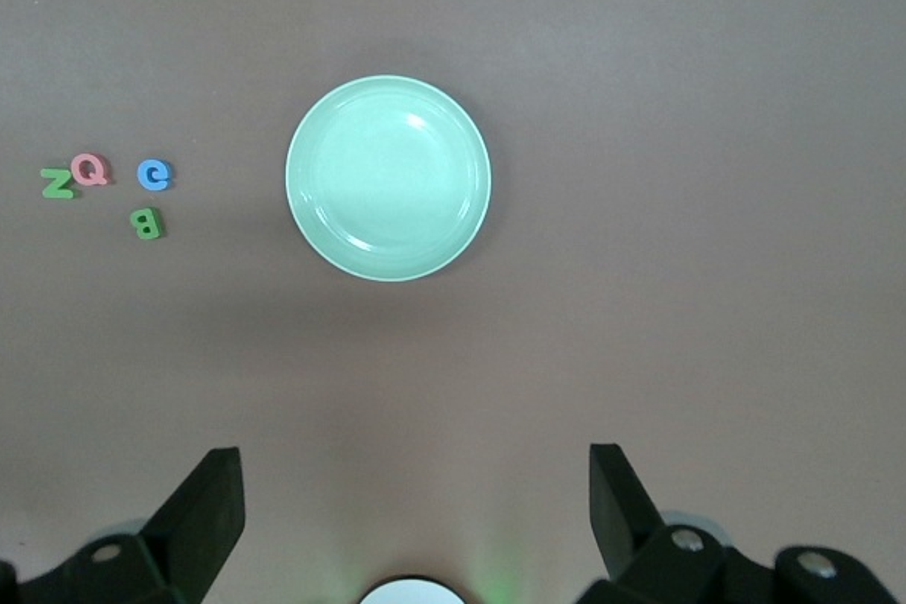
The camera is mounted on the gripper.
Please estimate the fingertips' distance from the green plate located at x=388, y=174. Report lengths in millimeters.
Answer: around 445 millimetres
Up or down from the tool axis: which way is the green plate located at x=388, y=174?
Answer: up
